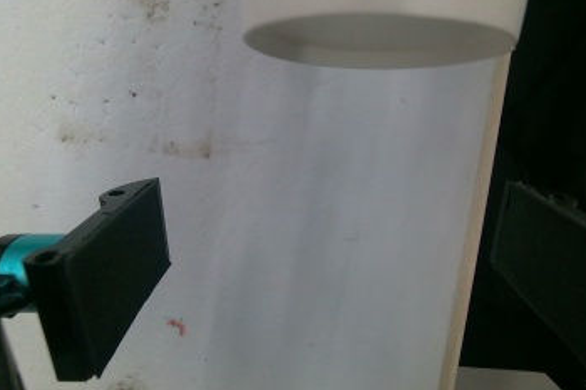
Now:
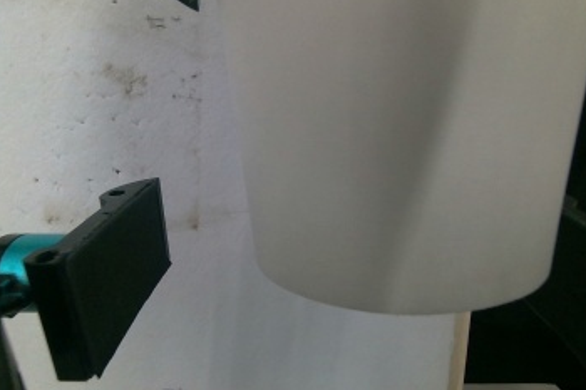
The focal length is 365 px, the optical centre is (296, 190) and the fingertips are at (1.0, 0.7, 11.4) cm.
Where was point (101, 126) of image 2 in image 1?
[121, 48]
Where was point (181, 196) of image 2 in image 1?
[196, 124]
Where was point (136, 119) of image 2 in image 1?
[156, 44]
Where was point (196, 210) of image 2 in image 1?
[209, 138]
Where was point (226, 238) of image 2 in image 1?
[238, 169]
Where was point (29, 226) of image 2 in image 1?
[43, 143]
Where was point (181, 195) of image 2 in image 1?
[196, 122]
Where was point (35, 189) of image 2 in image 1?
[52, 107]
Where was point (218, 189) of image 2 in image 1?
[232, 120]
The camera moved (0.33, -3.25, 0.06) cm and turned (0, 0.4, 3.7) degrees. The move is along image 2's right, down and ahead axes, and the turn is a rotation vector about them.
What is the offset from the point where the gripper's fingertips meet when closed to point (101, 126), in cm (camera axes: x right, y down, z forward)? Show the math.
Same point in image 1: (121, 48)
Lens distortion: small
Without the rotation = (121, 48) rotated by (0, -0.4, -3.7) degrees = (109, 59)
Parallax in y = 59 − 126 = -67 px
Pixels from centre = 59 − 190 = -131 px
Depth = (focal length × move down − pixels from centre × move ahead) / parallax = (365 × (-3.25) − (-131) × 0.06) / (-67) = (-1186.25 − (-7.86)) / (-67) = -1178.39 / (-67) = 17.6 cm
Right of the camera = (x − centre x) × depth / focal length = (101 − 296) × 17.6 / 365 = -9.4 cm
Down from the camera = (y − centre y) × depth / focal length = (126 − 190) × 17.6 / 365 = -3.1 cm
From the fingertips = (right, down, depth) − fingertips = (-9.4, -3.1, 17.6) − (1.0, 0.7, 11.4) = (-10.4, -3.8, 6.2) cm
Between the fingers? no
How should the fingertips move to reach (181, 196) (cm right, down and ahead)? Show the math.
Same point in image 1: (196, 124)
Lens distortion: small
Without the rotation = (196, 124) rotated by (0, -0.4, -3.7) degrees = (189, 131)
Parallax in y = 131 − 196 = -65 px
Pixels from centre = 131 − 190 = -59 px
Depth = (focal length × move down − pixels from centre × move ahead) / parallax = (365 × (-3.25) − (-59) × 0.06) / (-65) = (-1186.25 − (-3.54)) / (-65) = -1182.71 / (-65) = 18.2 cm
Right of the camera = (x − centre x) × depth / focal length = (181 − 296) × 18.2 / 365 = -5.7 cm
Down from the camera = (y − centre y) × depth / focal length = (196 − 190) × 18.2 / 365 = 0.3 cm
From the fingertips = (right, down, depth) − fingertips = (-5.7, 0.3, 18.2) − (1.0, 0.7, 11.4) = (-6.7, -0.4, 6.8) cm
Between the fingers? no
